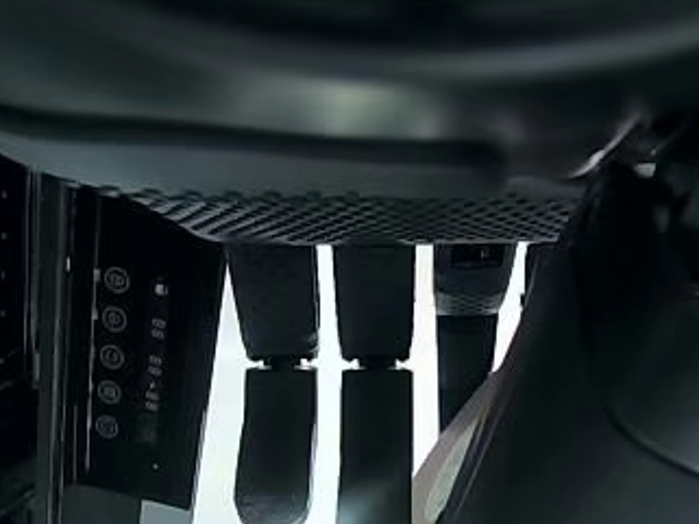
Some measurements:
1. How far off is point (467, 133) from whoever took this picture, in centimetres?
5.4
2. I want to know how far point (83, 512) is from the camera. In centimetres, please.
47.1
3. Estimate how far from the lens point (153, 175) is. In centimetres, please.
6.3
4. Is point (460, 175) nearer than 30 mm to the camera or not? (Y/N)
N
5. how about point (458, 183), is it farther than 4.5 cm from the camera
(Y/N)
Y
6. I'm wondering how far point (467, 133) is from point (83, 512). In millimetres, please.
499
